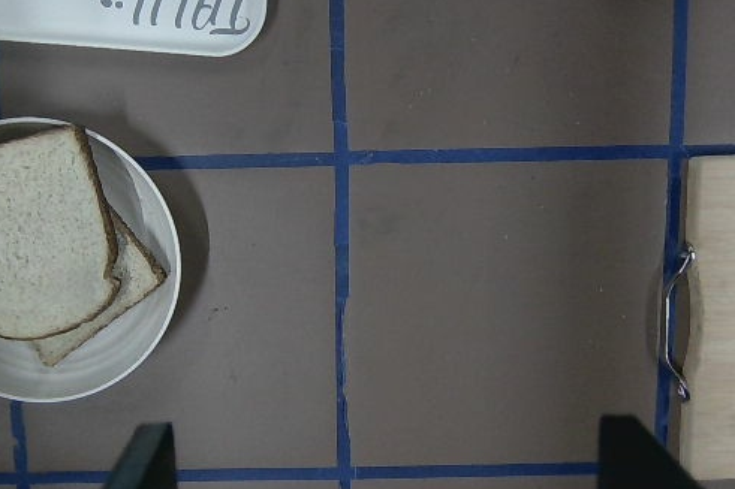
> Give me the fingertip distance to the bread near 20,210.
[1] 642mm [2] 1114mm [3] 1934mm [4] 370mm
4
